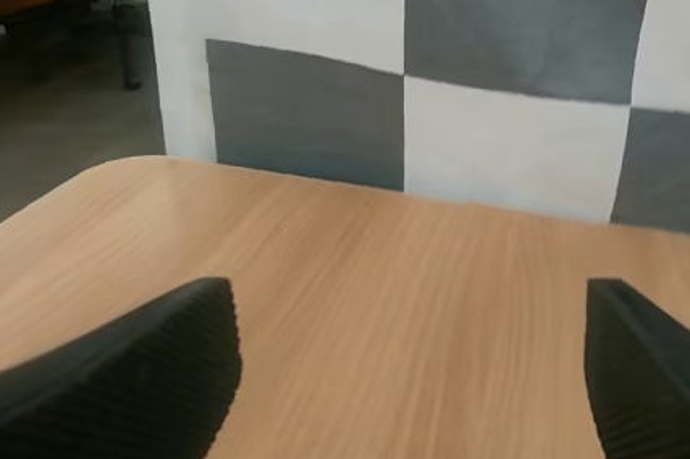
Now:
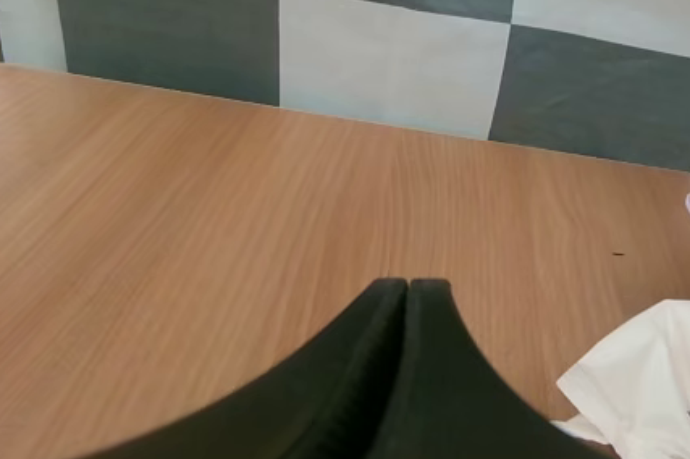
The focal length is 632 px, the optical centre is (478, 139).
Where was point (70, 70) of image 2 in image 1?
[219, 161]
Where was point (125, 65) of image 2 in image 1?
[266, 155]
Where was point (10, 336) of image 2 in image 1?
hidden
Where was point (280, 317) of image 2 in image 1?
[410, 413]
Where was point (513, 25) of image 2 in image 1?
[632, 107]
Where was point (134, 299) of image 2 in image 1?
[275, 390]
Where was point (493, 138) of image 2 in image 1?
[615, 220]
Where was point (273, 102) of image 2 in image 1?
[398, 188]
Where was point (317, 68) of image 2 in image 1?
[439, 155]
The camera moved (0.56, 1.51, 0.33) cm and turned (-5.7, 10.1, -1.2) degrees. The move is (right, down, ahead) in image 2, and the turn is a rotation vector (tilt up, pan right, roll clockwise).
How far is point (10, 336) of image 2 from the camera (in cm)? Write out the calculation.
Same point in image 1: hidden, so can't triangulate
Estimated depth ≈ 25.4 cm
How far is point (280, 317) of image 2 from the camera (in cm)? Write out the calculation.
Same point in image 1: (410, 413)
Lens distortion: small
Corrected for the turn = (410, 413) rotated by (5.7, -10.1, 1.2) degrees = (293, 347)
Disparity in y = 347 − 317 = 30 px
Pixels from centre = 347 − 139 = 208 px
Depth = (focal length × move down − pixels from centre × move ahead) ÷ disparity = (632 × 1.51 − 208 × 0.33) ÷ 30 = (954.32 − 68.64) ÷ 30 = 885.68 ÷ 30 = 29.5 cm
